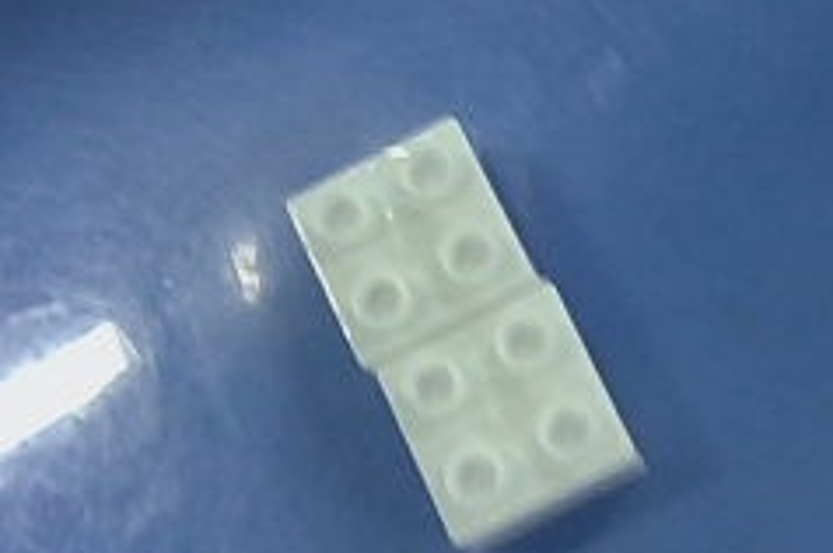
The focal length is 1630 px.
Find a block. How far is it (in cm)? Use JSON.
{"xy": [512, 432], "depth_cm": 25.6}
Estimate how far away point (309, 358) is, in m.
0.283
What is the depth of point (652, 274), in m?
0.280
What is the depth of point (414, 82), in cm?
29.4
